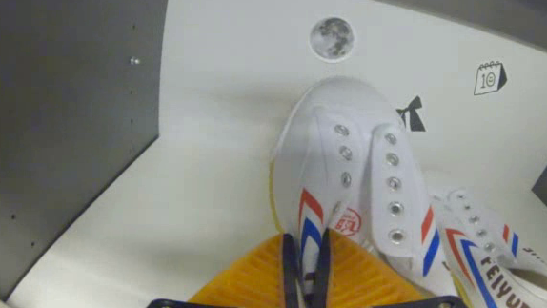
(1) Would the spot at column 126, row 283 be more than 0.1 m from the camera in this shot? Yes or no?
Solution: yes
